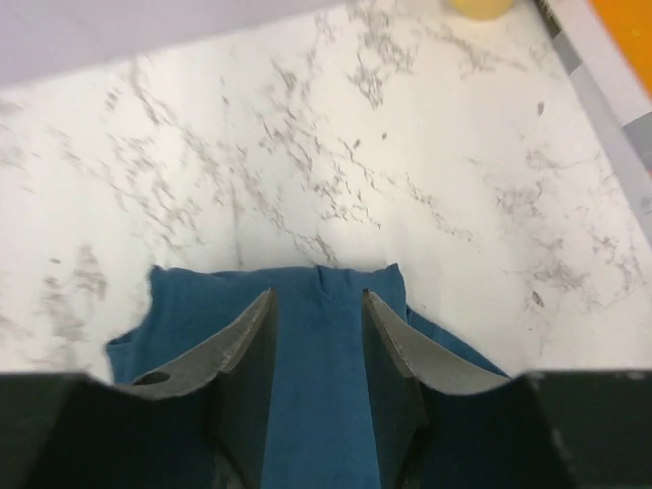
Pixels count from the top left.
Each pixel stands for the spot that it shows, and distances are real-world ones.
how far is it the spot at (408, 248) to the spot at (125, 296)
258 mm
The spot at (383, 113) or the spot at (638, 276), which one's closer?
the spot at (638, 276)
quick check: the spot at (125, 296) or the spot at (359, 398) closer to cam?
the spot at (359, 398)
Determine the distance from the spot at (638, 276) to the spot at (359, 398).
236 mm
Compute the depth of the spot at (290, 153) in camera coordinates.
382 mm
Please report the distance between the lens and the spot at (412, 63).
393 mm
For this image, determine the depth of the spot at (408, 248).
339 mm
